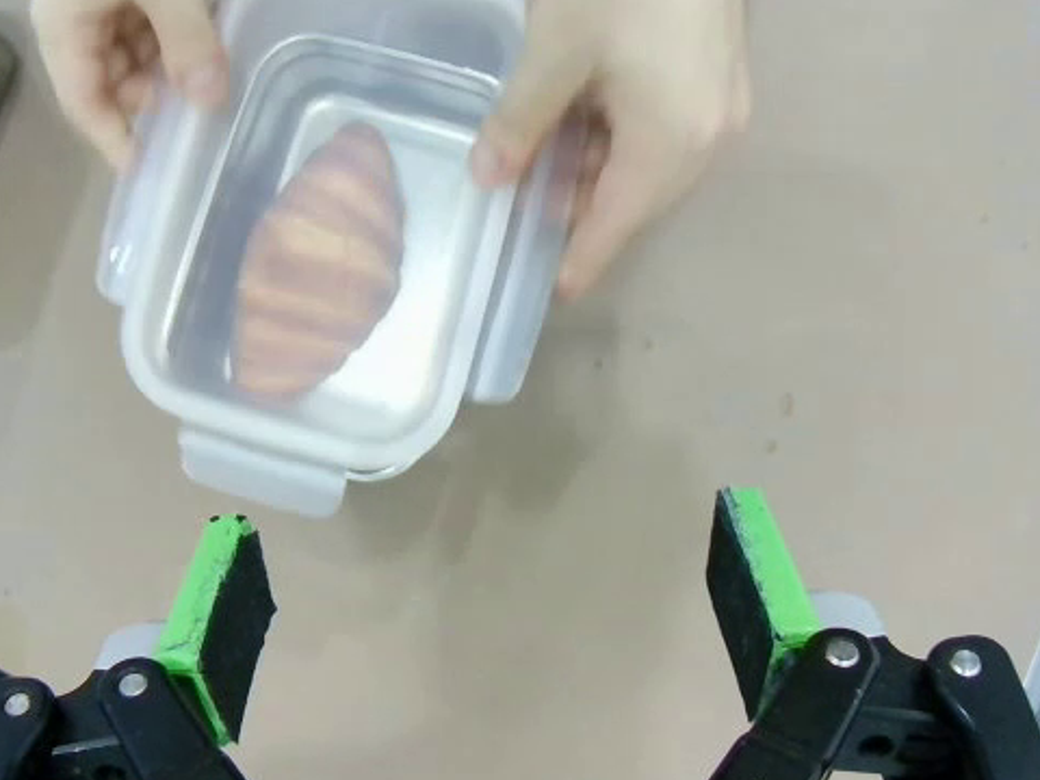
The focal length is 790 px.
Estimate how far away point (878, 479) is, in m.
0.373
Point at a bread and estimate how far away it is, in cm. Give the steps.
Pixel: (321, 267)
Endpoints: (244, 251), (399, 271)
Size in the image = √((399 − 244)² + (271 − 251)²) = 156 px
Physical size ≈ 6.6 cm
Depth = focal length × physical size ÷ size in the image = 790 × 6.6 ÷ 156 = 33.4 cm
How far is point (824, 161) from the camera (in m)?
0.381
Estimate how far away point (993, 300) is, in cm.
37.5
